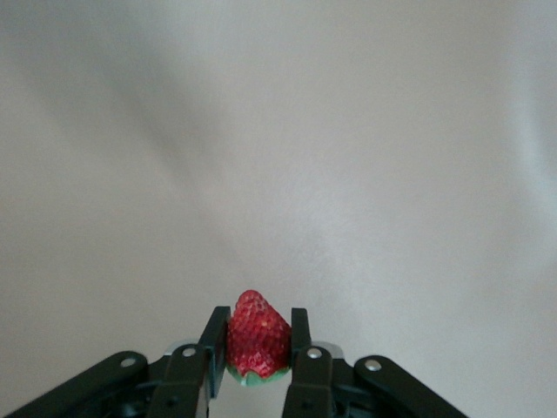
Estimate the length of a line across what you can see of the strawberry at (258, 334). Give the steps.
Actual span ≈ 3.6 cm
Endpoints: (256, 383), (260, 294)
Span in pixels = √((260 − 256)² + (383 − 294)²) = 89 px
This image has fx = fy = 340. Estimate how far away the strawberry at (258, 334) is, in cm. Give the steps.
Distance from the camera = focal length × actual span / span in pixels = 340 × 3.6 / 89 = 13.8 cm
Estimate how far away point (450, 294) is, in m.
0.382
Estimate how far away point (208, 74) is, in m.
0.280
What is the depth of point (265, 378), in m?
0.136
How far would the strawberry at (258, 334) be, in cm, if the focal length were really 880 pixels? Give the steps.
Distance from the camera = focal length × actual span / span in pixels = 880 × 3.6 / 89 = 35.6 cm
